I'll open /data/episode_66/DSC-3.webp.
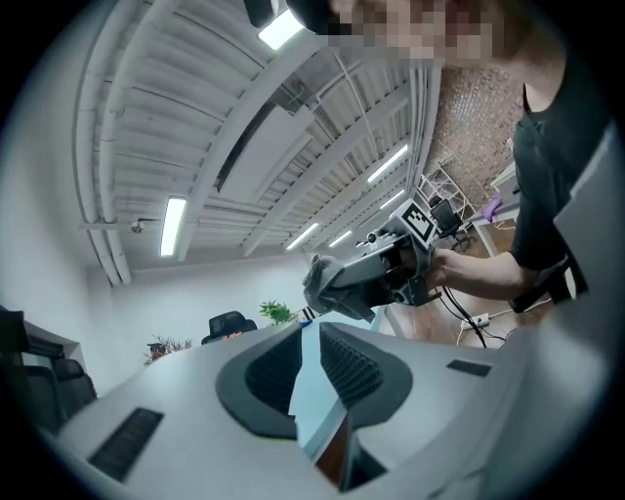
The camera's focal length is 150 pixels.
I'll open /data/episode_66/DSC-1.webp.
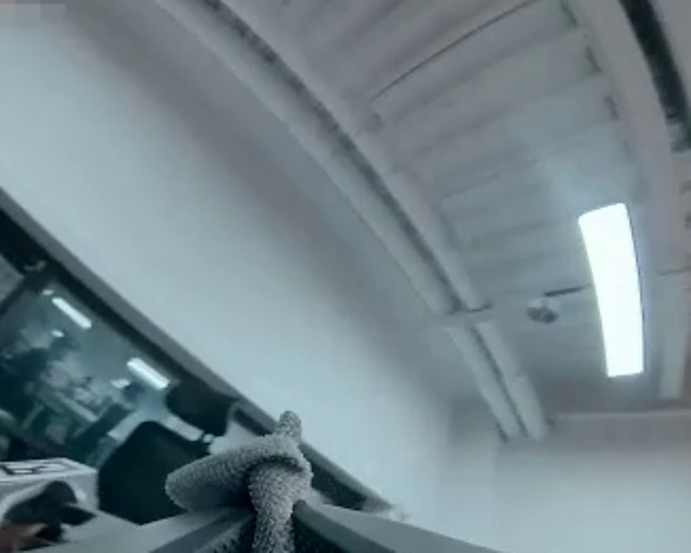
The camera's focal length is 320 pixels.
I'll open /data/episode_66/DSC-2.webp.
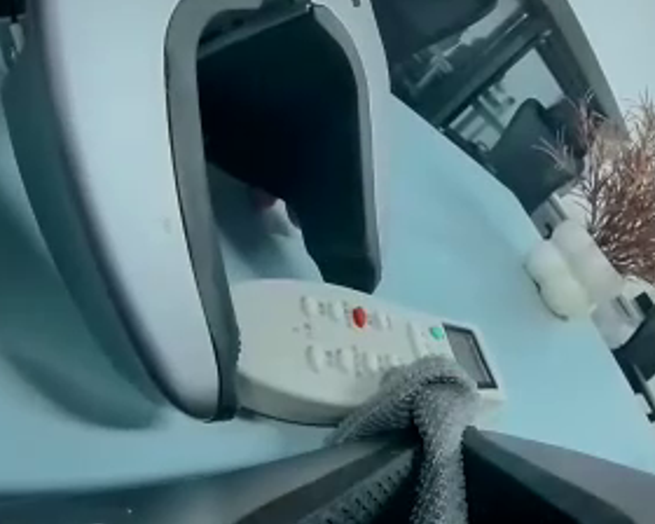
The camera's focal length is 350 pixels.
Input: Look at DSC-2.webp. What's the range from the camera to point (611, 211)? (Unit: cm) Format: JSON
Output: {"value_cm": 27}
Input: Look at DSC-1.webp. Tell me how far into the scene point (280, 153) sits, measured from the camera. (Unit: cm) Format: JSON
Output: {"value_cm": 240}
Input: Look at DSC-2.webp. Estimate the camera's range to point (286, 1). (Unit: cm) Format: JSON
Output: {"value_cm": 11}
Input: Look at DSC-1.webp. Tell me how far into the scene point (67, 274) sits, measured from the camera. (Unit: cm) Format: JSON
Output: {"value_cm": 135}
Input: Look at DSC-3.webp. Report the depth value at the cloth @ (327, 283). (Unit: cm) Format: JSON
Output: {"value_cm": 17}
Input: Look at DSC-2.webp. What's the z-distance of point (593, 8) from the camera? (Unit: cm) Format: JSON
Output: {"value_cm": 119}
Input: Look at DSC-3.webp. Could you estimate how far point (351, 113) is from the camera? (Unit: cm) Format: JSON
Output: {"value_cm": 210}
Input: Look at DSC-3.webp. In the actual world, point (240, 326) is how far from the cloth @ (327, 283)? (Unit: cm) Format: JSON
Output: {"value_cm": 144}
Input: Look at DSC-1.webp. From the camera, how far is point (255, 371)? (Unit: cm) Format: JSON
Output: {"value_cm": 177}
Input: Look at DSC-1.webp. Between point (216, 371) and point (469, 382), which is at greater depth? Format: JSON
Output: {"value": "point (469, 382)"}
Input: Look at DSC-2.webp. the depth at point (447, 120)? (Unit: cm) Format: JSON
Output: {"value_cm": 204}
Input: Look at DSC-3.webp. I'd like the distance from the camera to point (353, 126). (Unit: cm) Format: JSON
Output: {"value_cm": 232}
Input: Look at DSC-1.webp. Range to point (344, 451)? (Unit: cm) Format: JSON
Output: {"value_cm": 206}
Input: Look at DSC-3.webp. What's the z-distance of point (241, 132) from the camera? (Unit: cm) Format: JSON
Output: {"value_cm": 145}
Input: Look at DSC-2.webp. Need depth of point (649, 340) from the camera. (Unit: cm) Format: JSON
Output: {"value_cm": 122}
